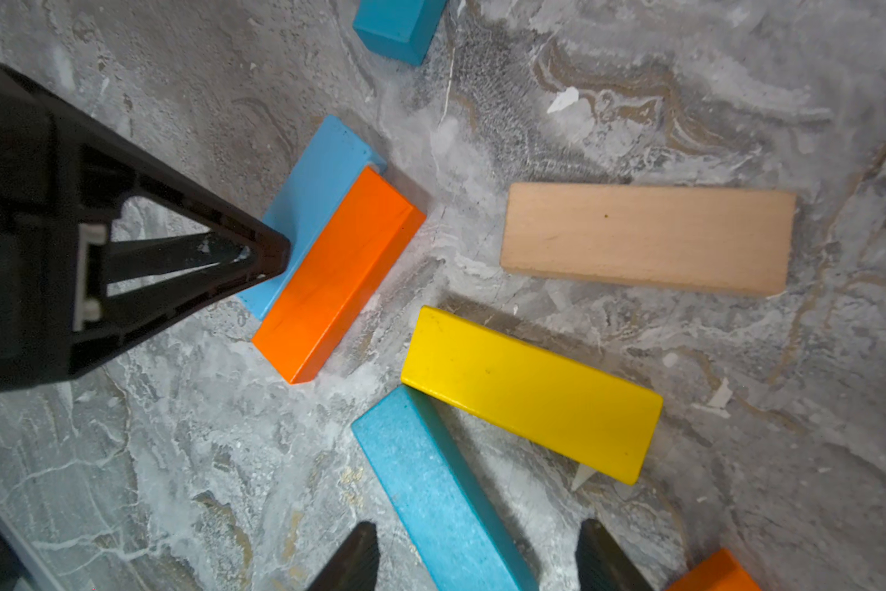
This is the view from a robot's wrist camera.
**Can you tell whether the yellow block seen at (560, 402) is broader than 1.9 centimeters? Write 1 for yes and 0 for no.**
1

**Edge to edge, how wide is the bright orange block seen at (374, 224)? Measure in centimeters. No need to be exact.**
About 3 centimeters across.

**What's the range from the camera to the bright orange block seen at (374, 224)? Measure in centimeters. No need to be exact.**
15 centimeters.

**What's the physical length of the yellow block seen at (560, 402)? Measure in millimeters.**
My estimate is 90 millimeters.

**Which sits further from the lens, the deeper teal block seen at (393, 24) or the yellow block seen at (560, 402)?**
That's the deeper teal block.

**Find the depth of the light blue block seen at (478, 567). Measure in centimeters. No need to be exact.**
The light blue block seen at (478, 567) sits about 14 centimeters away.

